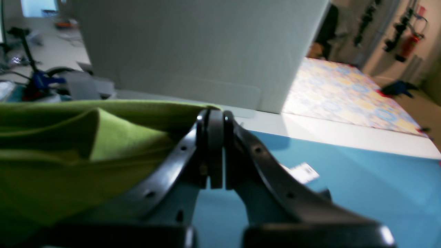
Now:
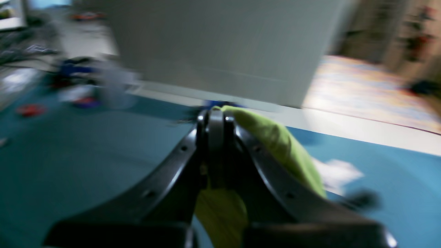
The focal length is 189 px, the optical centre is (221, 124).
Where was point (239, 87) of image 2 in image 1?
[217, 94]
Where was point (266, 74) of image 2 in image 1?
[242, 82]
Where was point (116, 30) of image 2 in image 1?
[89, 41]
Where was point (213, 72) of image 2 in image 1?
[189, 80]
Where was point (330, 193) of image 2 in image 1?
hidden
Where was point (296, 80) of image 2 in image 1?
[271, 86]
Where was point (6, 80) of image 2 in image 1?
out of view
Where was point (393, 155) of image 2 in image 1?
[364, 158]
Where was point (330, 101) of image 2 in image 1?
[308, 106]
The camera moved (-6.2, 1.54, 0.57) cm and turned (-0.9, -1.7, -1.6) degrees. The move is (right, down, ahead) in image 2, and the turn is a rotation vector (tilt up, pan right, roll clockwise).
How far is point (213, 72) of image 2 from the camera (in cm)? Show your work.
Match in image 1: (189, 80)
Lens distortion: small
Corrected for the turn = (189, 80) rotated by (0.9, 1.7, 1.6) degrees = (196, 76)
Disparity in x = 196 - 213 = -17 px
Pixels from centre = 196 - 221 = -25 px
Depth = (focal length × move right - pixels from centre × move ahead) / disparity = (189 × (-6.2) - (-25) × 0.57) / (-17) = (-1171.8 - (-14.25)) / (-17) = -1157.55 / (-17) = 68.1 cm
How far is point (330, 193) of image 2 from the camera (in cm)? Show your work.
Match in image 1: hidden, so can't triangulate
Depth by eye ≈ 44.3 cm
